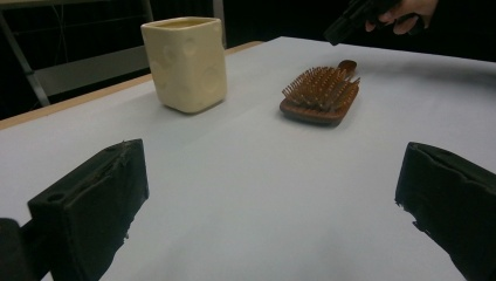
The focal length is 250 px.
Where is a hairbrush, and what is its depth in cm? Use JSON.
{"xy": [321, 94], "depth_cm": 31.4}
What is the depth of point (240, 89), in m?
0.42
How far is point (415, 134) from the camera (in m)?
0.28
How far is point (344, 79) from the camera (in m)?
0.36
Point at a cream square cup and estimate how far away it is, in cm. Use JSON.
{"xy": [186, 55], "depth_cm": 29.7}
